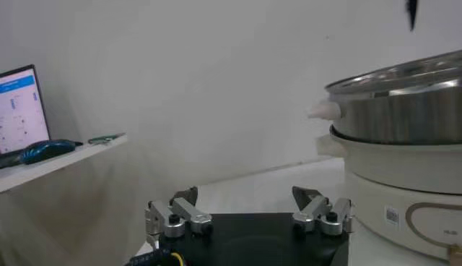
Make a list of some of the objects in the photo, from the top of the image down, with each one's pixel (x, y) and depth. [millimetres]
1. stainless steel steamer pot: [418, 102]; 239 mm
2. laptop: [23, 123]; 707 mm
3. white electric cooker: [396, 130]; 262 mm
4. black computer mouse: [41, 150]; 490 mm

